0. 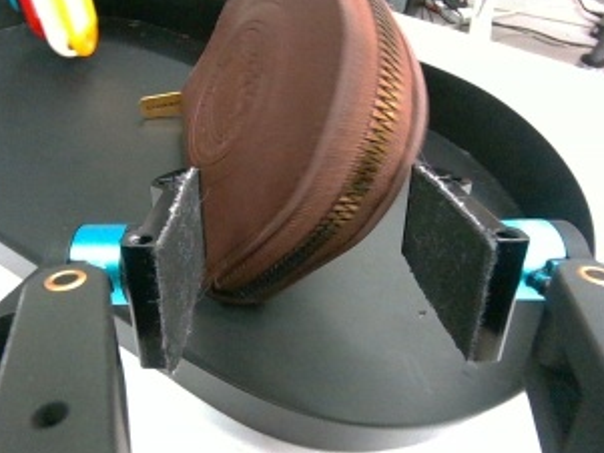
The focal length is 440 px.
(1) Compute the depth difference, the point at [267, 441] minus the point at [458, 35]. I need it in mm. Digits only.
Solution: -166
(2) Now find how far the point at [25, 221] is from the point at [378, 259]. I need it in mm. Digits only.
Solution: 129
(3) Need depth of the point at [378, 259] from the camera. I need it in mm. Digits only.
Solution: 158
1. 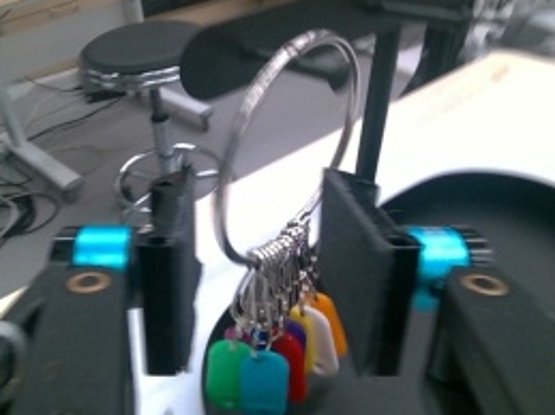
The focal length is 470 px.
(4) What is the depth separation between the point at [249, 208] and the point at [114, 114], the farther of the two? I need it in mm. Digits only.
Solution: 1482
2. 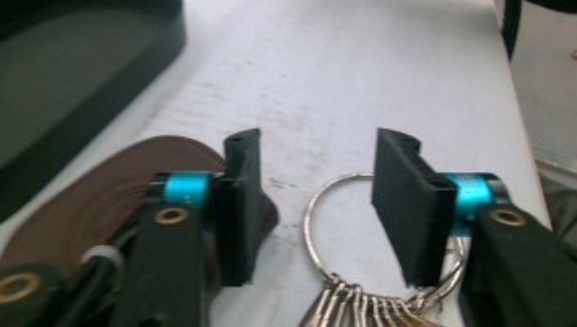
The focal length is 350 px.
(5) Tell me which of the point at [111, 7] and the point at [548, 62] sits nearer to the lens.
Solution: point at [111, 7]
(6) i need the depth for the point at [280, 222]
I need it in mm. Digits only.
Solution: 197
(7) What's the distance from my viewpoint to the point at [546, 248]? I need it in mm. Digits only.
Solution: 62
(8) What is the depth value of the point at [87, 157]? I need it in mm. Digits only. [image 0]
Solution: 175
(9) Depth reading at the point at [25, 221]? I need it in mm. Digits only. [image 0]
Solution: 152
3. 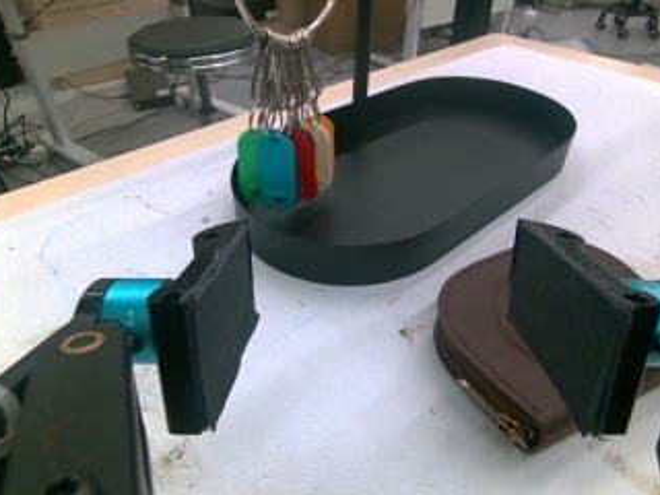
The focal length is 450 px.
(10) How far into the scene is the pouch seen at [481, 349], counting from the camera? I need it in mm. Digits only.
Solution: 188
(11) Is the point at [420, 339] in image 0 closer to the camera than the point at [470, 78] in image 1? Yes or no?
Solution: yes
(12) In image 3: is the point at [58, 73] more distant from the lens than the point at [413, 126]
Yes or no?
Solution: yes
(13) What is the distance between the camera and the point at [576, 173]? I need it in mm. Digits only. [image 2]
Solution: 1261
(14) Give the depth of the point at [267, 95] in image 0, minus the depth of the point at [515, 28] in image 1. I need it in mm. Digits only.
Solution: -1794
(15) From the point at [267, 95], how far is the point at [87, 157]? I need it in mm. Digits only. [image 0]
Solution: 100
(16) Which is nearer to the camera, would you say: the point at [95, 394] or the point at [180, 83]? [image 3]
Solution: point at [95, 394]
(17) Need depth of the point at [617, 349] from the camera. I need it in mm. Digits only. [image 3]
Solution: 71
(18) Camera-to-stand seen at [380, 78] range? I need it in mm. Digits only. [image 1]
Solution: 240
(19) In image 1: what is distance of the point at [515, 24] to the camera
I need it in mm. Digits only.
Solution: 1912
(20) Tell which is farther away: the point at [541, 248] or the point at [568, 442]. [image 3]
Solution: point at [568, 442]
